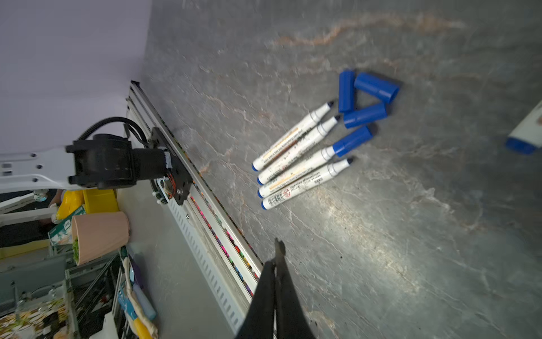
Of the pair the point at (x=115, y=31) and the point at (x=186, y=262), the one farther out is the point at (x=115, y=31).
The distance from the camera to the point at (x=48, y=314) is 209.4 cm.
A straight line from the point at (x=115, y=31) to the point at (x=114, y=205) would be 53.0 cm long.
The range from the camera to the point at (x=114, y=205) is 68.6 cm.
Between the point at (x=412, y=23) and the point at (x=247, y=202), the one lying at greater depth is the point at (x=247, y=202).
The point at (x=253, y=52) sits 25.9 cm from the camera.
